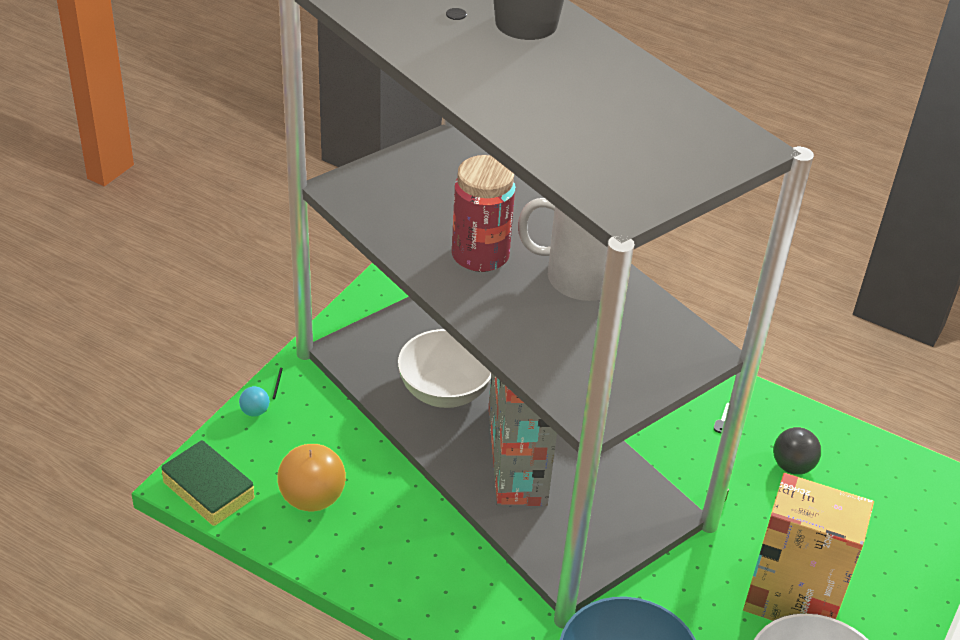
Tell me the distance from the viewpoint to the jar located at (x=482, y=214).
1.48m.
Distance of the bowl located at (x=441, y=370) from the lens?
1.78m.
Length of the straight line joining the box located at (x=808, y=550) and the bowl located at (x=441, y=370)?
0.53m.
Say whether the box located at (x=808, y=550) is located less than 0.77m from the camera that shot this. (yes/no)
No.
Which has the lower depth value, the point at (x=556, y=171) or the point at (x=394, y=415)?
The point at (x=556, y=171).
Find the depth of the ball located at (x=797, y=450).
1.67m.
